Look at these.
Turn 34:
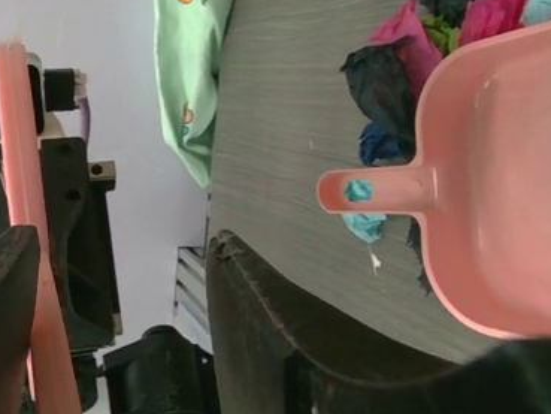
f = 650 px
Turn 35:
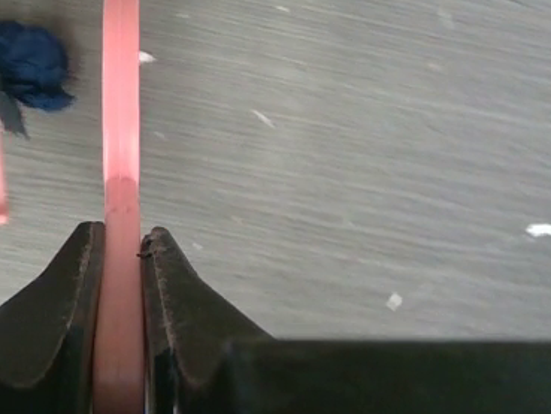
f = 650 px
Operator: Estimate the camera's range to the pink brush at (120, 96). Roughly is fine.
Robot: 156 millimetres
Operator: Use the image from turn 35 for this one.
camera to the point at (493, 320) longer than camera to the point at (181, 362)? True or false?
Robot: true
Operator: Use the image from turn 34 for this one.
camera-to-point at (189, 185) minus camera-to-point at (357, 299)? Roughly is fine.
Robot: 344 millimetres
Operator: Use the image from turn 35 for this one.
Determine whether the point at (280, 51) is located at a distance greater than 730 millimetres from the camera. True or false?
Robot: false
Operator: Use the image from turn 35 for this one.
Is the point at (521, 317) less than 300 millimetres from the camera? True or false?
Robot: false
